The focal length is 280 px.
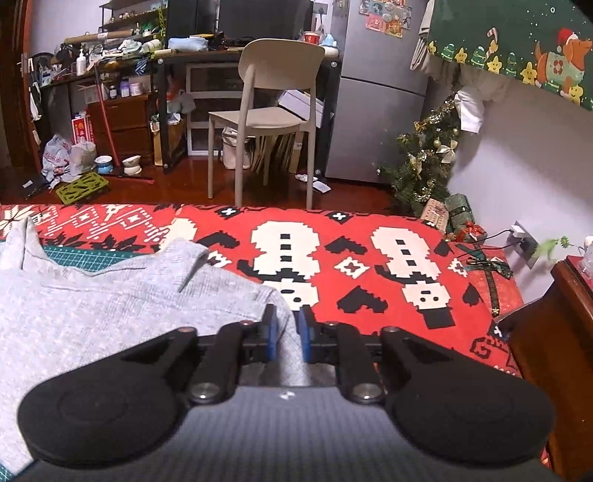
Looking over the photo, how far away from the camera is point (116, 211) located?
0.30m

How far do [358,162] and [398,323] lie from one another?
4.670 feet

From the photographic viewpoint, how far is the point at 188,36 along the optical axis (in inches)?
44.04

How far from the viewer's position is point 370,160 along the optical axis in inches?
57.98

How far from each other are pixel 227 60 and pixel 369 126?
0.91m

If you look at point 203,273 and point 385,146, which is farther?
point 385,146

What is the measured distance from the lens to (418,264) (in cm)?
25.7

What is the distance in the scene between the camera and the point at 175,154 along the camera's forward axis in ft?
5.17

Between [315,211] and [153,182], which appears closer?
[315,211]

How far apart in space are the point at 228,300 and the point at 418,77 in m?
1.53

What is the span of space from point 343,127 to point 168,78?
108.5cm

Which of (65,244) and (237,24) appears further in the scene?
(237,24)

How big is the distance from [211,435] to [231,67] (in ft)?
6.08

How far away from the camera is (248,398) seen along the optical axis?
5.3 cm

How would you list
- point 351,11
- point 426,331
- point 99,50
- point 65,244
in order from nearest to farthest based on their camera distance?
1. point 426,331
2. point 65,244
3. point 351,11
4. point 99,50

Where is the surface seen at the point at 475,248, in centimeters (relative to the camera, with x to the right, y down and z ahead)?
(64.4, 1.7, 77.6)

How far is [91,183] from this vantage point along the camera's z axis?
1287mm

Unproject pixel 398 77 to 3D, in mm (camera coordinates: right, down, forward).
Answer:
(595, -872, 1171)

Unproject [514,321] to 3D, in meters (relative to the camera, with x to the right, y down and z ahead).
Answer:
(0.528, 0.179, 0.451)

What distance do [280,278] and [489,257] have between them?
2.718ft

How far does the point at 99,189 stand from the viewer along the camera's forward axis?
1.25m

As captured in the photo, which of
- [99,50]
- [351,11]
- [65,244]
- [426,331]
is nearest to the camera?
[426,331]

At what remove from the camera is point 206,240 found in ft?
0.87
